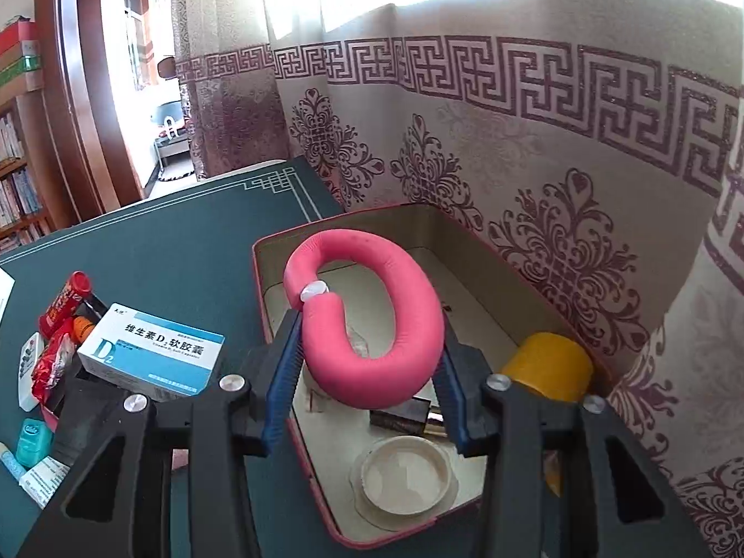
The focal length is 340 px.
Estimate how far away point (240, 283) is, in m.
0.324
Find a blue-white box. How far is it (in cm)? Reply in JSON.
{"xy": [143, 353], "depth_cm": 19.8}
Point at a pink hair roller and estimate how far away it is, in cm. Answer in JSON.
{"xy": [363, 383], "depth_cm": 8.3}
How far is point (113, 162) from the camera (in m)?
1.956
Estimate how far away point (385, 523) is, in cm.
13.6
